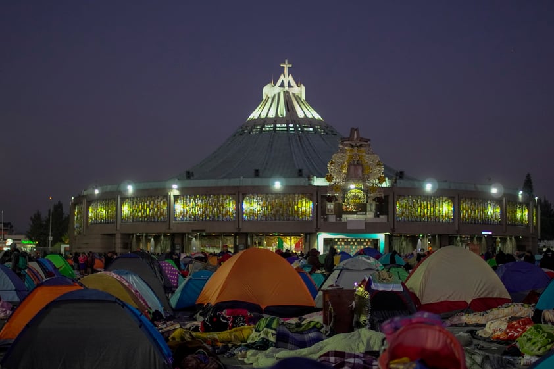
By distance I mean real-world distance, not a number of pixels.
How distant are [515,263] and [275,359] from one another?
11282 mm

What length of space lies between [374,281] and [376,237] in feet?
143

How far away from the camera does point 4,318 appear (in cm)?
1634

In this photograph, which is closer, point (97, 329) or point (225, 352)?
point (97, 329)

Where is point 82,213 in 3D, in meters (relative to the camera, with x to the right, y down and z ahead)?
(-15.53, 2.31, 67.12)

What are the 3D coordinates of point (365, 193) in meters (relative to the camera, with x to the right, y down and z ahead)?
(5.42, 0.52, 51.53)

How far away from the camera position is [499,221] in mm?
62719

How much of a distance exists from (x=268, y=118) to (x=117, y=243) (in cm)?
1842

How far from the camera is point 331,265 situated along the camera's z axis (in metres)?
25.6

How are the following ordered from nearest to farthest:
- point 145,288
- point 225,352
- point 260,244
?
point 225,352, point 145,288, point 260,244

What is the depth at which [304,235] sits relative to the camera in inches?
2277

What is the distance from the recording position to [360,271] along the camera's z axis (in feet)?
65.4

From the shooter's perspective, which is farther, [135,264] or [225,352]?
[135,264]

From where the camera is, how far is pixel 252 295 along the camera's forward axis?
16.6 meters

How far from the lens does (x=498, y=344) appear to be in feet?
42.6

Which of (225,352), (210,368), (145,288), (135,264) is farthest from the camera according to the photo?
(135,264)

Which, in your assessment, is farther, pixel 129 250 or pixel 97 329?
pixel 129 250

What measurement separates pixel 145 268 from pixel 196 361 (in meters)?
10.3

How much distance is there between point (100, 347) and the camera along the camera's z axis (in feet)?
32.7

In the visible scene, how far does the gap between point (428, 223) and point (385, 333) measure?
183ft

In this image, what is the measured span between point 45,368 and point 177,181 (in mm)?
50498

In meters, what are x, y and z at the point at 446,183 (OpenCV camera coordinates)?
(12.23, -0.09, 60.66)

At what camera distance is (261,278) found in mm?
16797
